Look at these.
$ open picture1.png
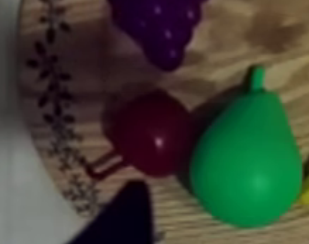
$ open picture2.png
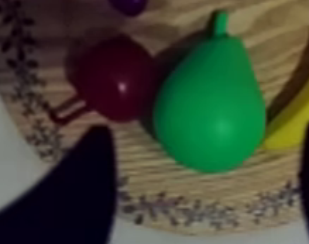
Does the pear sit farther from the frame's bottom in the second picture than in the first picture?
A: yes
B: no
A: yes
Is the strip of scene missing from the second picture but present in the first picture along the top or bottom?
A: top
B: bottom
A: top
